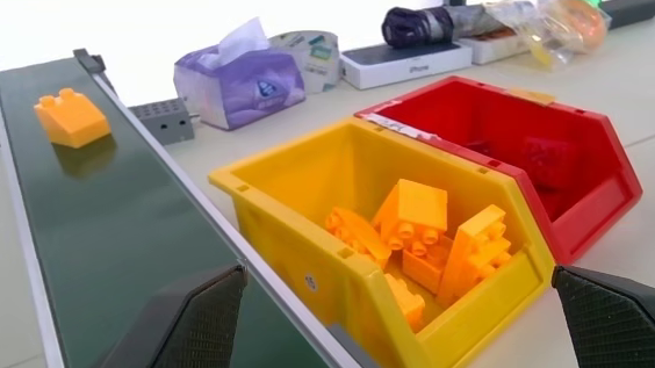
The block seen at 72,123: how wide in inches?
Approximately 1.5 inches
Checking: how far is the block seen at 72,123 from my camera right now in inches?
Approximately 12.9 inches
